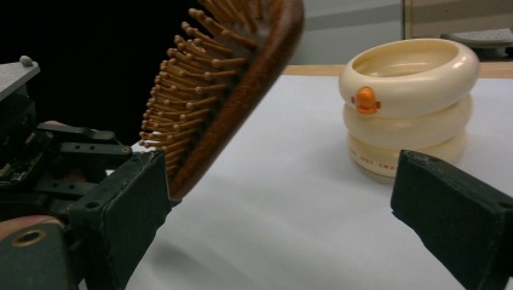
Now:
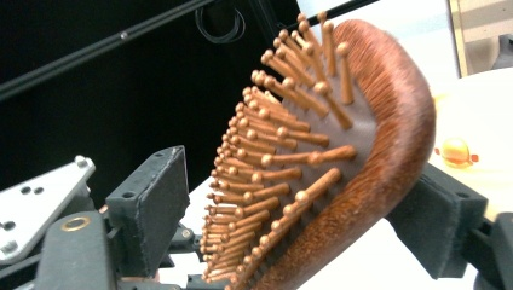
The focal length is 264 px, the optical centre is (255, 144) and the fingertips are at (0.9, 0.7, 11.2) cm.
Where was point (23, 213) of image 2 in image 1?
out of view
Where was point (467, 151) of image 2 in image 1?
[373, 98]
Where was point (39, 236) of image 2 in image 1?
out of view
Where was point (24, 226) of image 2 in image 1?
out of view
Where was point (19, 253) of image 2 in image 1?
out of view
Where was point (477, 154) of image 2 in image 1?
[380, 101]
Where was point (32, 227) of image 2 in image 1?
out of view
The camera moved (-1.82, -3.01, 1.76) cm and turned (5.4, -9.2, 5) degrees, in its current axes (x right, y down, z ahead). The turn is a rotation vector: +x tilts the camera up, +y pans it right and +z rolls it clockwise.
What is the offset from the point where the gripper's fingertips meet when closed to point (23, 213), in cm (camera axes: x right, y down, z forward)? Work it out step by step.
Same point in image 1: out of view, so can't triangulate
Depth by eye ≈ 13.5 cm
Right of the camera ≈ -12.0 cm
Down from the camera ≈ 3.6 cm
From the fingertips = (right, down, depth) - fingertips = (-12.0, 3.6, 13.5) - (0.9, 0.7, 11.2) = (-12.9, 2.9, 2.3) cm
Would the fingertips close on that exact spot? no
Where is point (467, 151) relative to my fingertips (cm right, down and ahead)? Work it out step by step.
Same point in image 1: (373, 98)
Lens distortion: small
Without the rotation = (373, 98) rotated by (-5.4, 9.2, -5) degrees = (422, 108)
Parallax in x = 422 - 467 = -45 px
Pixels from centre = 422 - 255 = 167 px
Depth = (focal length × move right - pixels from centre × move ahead) / parallax = (264 × (-1.82) - 167 × 1.76) / (-45) = (-480.48 - 293.92) / (-45) = -774.4 / (-45) = 17.2 cm
Right of the camera ≈ 14.0 cm
Down from the camera ≈ 0.5 cm
From the fingertips = (right, down, depth) - fingertips = (14.0, 0.5, 17.2) - (0.9, 0.7, 11.2) = (13.1, -0.2, 6.0) cm
Would the fingertips close on that exact spot? no
